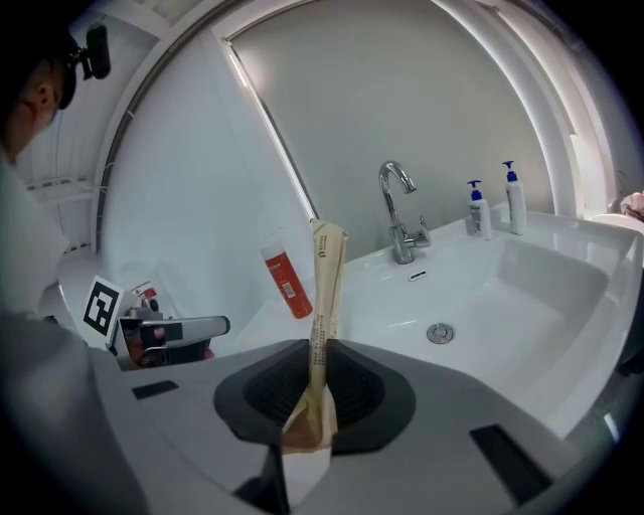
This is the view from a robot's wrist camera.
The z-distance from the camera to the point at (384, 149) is 50.2 cm.
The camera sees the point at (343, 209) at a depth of 59.7 cm.
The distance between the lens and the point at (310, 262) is 52.8 cm.
